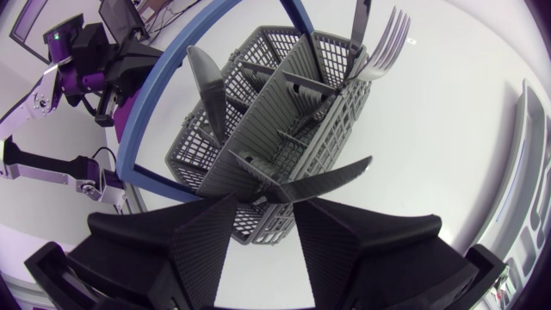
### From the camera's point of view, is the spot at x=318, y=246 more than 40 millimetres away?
yes

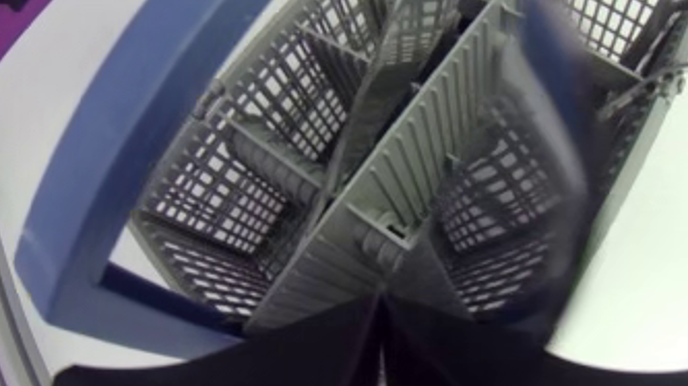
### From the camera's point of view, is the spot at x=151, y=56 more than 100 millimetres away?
no

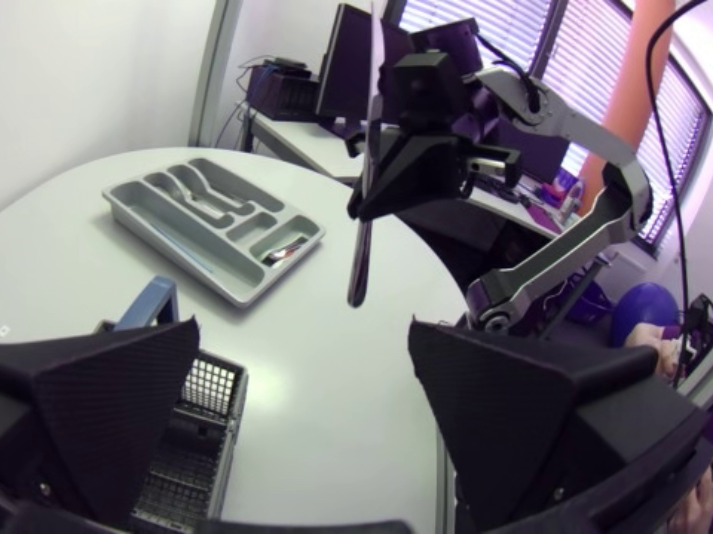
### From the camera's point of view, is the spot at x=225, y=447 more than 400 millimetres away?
no

